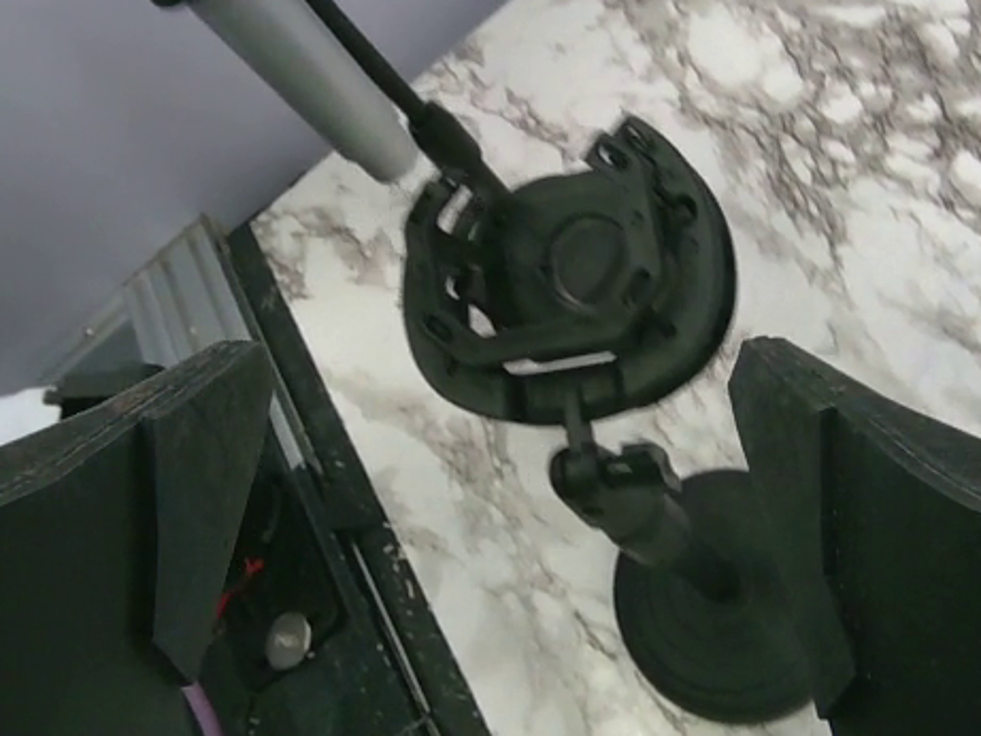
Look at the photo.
distance from fingertips to the round-based stand located at (x=724, y=660) ... 276 millimeters
